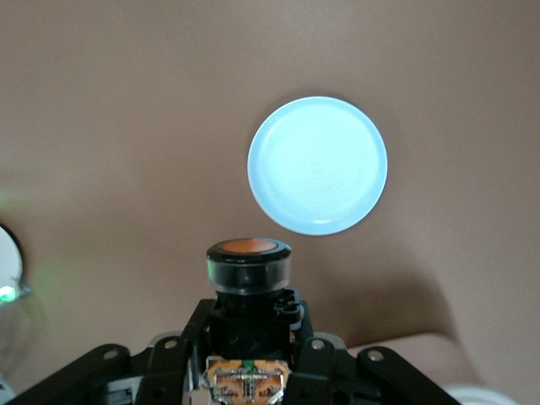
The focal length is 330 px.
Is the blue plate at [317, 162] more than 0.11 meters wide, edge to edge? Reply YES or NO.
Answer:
YES
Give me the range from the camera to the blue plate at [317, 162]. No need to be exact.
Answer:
~0.45 meters
